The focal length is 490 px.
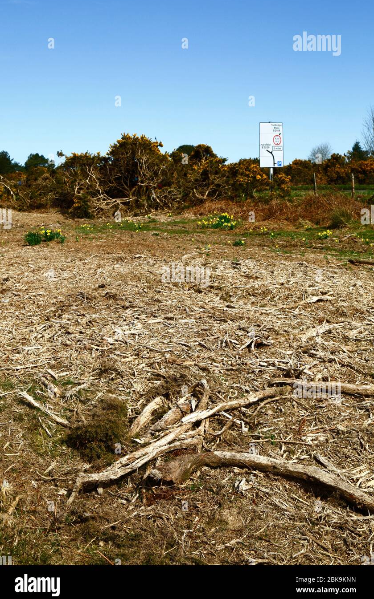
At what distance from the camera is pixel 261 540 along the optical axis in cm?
324

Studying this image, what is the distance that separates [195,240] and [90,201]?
6704 millimetres

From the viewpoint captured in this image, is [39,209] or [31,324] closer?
[31,324]

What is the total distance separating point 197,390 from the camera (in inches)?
189

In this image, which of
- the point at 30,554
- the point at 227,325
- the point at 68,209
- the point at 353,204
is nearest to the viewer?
the point at 30,554

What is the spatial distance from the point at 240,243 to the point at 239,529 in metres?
8.08

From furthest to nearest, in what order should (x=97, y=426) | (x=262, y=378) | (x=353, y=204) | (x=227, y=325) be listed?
(x=353, y=204)
(x=227, y=325)
(x=262, y=378)
(x=97, y=426)

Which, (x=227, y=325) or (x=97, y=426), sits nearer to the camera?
(x=97, y=426)

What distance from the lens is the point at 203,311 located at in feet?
21.4

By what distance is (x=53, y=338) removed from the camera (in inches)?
229

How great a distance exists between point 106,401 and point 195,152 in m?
19.3

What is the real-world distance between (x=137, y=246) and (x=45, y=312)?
14.9 feet

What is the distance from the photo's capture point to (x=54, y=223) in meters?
15.5

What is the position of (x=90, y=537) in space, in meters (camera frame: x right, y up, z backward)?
(-0.65, -1.61, -3.30)

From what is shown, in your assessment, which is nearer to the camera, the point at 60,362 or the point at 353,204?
the point at 60,362

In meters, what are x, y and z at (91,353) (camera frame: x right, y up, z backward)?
(-1.08, -0.61, -5.46)

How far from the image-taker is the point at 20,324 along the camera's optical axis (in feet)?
20.5

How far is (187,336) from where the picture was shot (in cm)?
581

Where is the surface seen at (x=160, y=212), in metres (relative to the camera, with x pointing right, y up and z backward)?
(-0.98, 3.21, -17.75)

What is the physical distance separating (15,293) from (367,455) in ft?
17.9

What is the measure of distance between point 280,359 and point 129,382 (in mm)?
1666

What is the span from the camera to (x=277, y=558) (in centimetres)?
311

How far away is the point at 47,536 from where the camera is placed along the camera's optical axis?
10.8ft
